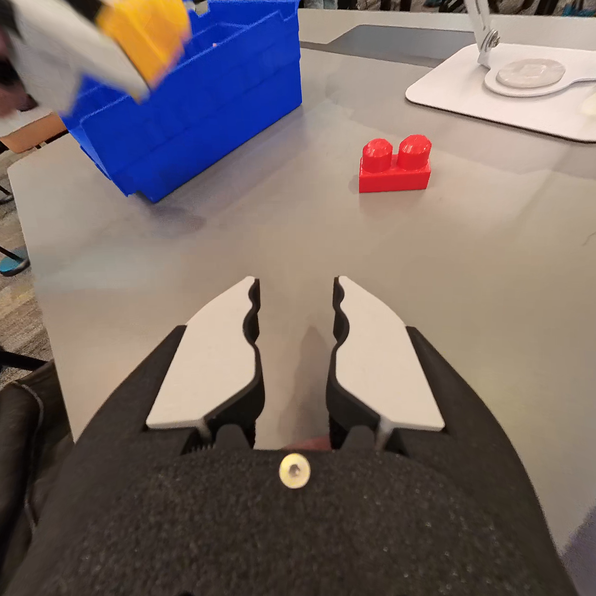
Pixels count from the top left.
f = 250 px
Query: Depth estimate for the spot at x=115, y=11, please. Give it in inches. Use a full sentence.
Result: From where the picture was taken, the spot at x=115, y=11 is about 5.4 inches away.
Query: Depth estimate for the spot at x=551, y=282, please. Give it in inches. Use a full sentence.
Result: From where the picture was taken, the spot at x=551, y=282 is about 6.9 inches away.
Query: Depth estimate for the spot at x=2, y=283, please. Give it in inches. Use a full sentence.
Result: From where the picture was taken, the spot at x=2, y=283 is about 60.6 inches away.
